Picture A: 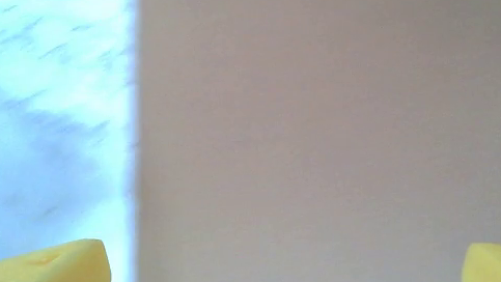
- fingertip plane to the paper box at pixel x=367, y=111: 0.113 meters
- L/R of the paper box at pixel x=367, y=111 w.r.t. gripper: right
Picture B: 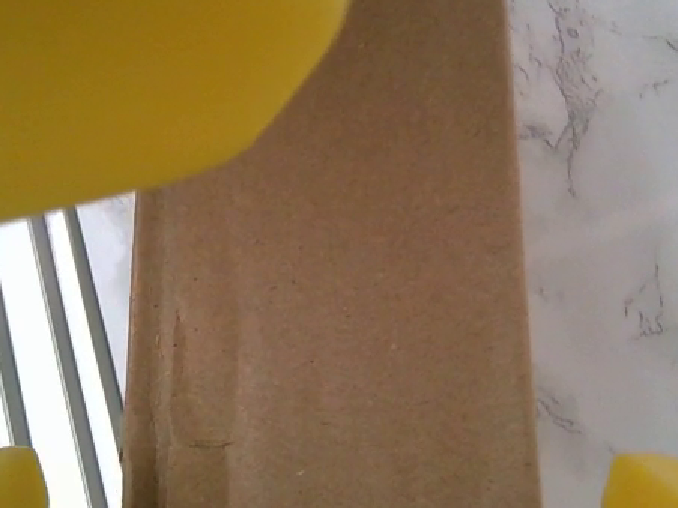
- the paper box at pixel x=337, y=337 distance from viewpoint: 0.083 meters
